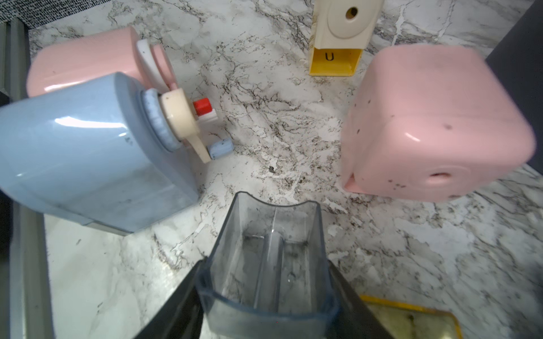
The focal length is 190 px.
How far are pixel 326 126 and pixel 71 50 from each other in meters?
0.19

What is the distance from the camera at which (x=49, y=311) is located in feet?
0.41

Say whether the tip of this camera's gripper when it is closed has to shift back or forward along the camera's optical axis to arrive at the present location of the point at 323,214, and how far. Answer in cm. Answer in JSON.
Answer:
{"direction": "forward", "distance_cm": 4.5}

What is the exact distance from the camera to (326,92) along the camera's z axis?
19.7 cm

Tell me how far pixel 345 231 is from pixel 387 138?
0.07 m

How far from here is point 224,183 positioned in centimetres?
15.7

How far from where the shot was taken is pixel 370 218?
136 mm

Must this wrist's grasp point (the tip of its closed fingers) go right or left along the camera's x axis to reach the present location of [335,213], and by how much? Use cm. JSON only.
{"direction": "right", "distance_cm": 5.2}

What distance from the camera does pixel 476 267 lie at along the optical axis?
118mm

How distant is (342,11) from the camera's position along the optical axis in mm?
148

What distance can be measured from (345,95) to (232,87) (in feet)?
0.39

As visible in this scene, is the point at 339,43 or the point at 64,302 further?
the point at 339,43

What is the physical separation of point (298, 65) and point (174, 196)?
187mm

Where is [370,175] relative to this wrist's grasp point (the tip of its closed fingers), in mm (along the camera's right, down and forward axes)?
(56, -45, 7)

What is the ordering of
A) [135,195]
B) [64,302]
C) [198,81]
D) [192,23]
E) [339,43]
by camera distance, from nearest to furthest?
[135,195] < [64,302] < [339,43] < [198,81] < [192,23]

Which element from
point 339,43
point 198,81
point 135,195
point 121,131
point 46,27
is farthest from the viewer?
point 46,27

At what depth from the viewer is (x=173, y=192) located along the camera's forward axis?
0.399ft

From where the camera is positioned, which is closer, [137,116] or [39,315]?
[137,116]

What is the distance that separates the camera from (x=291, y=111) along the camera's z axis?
0.19 metres

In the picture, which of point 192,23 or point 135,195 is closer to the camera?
point 135,195

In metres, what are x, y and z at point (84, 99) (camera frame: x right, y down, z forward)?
(-0.079, -0.027, 0.083)

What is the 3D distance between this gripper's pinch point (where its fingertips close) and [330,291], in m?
0.03

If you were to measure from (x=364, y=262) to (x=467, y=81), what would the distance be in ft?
0.34

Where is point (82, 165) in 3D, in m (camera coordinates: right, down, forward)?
(-0.079, 0.000, 0.082)

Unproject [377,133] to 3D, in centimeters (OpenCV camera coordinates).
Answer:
(5.5, -1.4, 9.2)

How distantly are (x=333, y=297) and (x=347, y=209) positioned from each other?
0.248 feet

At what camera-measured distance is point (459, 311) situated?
0.11 m
